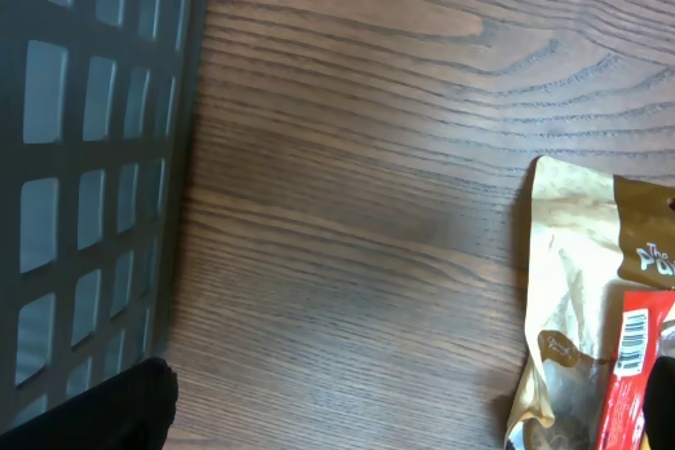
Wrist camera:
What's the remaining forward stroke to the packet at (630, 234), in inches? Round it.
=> about 5 in
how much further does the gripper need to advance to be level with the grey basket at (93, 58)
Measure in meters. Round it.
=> about 0.07 m
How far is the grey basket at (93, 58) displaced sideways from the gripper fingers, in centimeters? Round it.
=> left: 10 cm
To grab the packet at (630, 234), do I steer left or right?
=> right
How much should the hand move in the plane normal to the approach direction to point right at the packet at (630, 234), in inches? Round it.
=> right: 5 in; down: 1 in
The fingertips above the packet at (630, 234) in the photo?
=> no
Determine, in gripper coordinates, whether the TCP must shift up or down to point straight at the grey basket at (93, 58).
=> up
